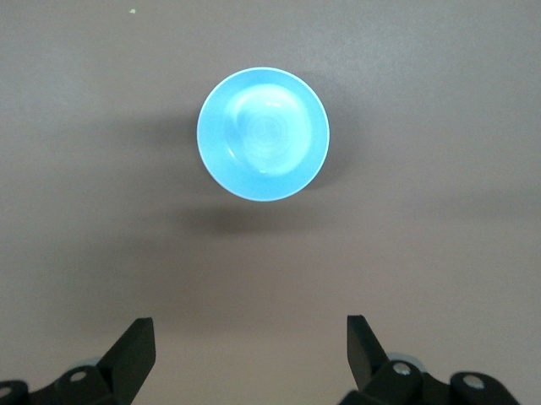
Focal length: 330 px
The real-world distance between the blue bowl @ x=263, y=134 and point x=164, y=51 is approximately 12.4 centimetres.
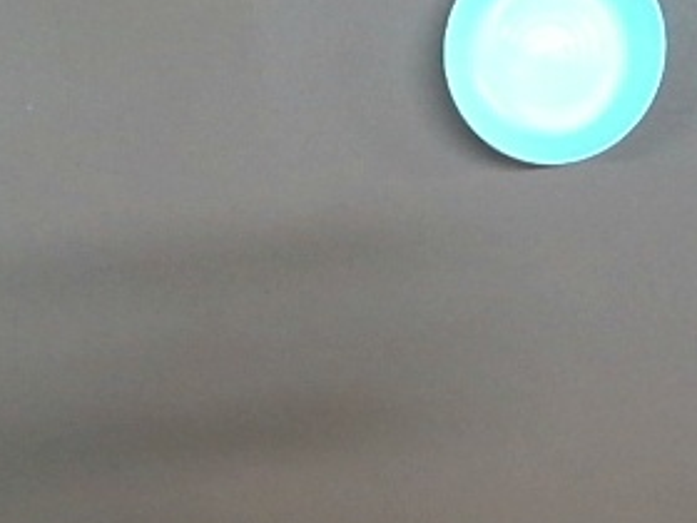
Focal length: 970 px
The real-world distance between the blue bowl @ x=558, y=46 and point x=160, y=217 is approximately 25.9 centimetres.
